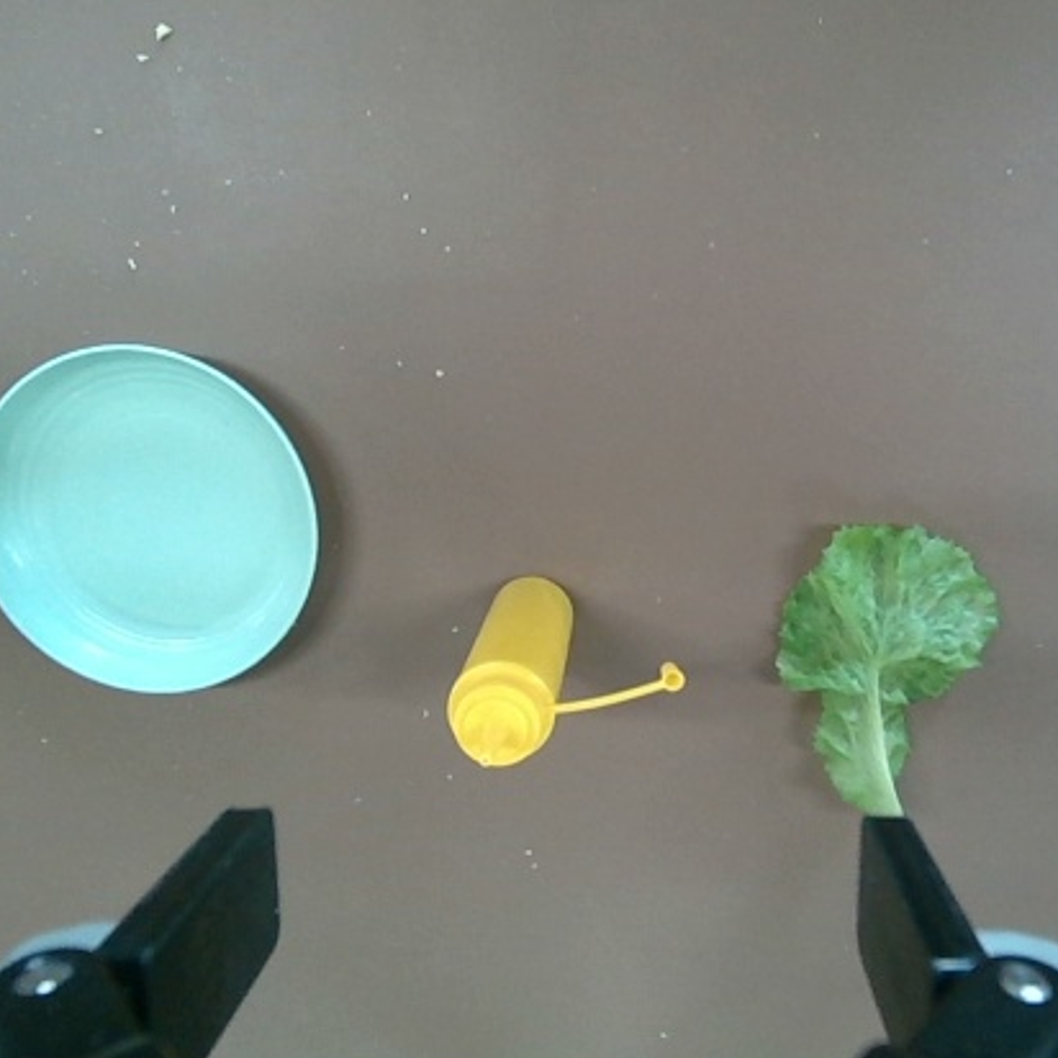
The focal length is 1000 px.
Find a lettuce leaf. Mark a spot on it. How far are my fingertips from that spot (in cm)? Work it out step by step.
Where the fingertips would meet: at (577, 838), depth: about 16.4 cm
Lettuce leaf: at (889, 620), depth: about 55.4 cm
Forward = object depth - fingertip depth = 55.4 - 16.4 = 39.0 cm
Right of the fingertips: about 14.8 cm
Down from the fingertips: about 2.0 cm
Straight-line distance = sqrt(forward^2 + right^2 + down^2) = sqrt(39.0^2 + 14.8^2 + 2.0^2) = 41.8 cm
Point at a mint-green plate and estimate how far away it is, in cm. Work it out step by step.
Position in the image: (137, 496)
Edges: (142, 347), (142, 692)
Apparent size = 692 - 347 = 345 px
Actual size: about 19.6 cm
Depth = focal length * actual size / apparent size = 1000 * 19.6 / 345 = 56.8 cm
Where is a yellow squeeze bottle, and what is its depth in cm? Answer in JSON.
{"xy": [502, 702], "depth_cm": 42.4}
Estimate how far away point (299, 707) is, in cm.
59.1
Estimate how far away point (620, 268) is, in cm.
53.6
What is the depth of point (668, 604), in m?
0.57
